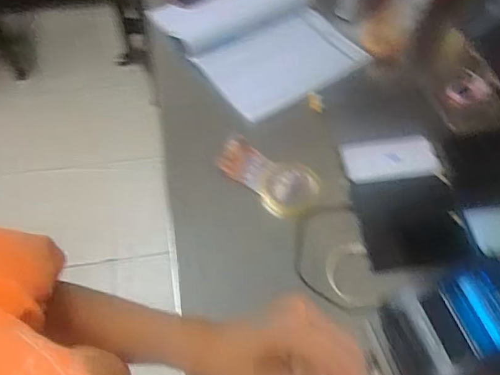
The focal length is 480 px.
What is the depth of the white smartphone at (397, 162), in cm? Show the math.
Opposite edges: (342, 164), (436, 154)
Physical size across the line of sight: about 16.2 cm
Size in pixels = sqrt((436 - 342)^2 + (164 - 154)^2) = 95 px
Depth = focal length * physical size / size in pixels = 480 * 16.2 / 95 = 81.9 cm
